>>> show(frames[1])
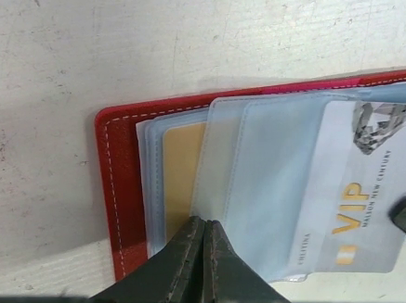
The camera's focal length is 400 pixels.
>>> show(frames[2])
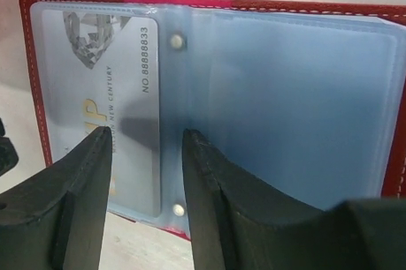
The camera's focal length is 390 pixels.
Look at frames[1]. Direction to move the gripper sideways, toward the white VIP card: right.
